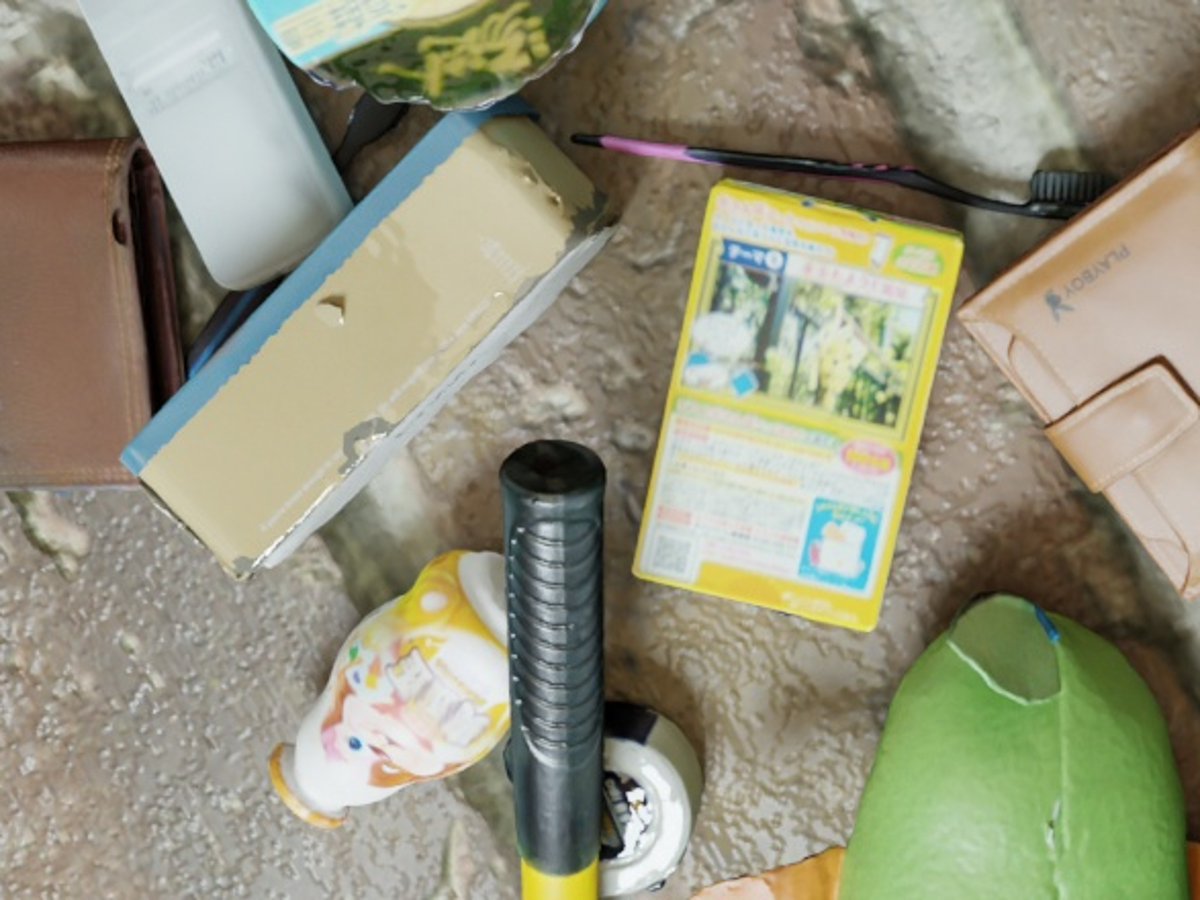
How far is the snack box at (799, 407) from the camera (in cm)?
64.1
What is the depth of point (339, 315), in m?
0.587
